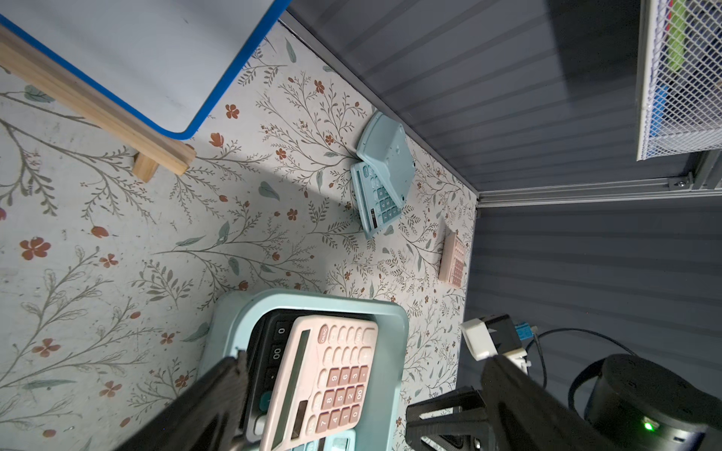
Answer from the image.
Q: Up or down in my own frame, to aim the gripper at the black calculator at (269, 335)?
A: down
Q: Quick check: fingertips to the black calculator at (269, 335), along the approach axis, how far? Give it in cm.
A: 11.6 centimetres
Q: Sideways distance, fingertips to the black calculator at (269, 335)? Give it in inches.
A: left by 3.6 inches
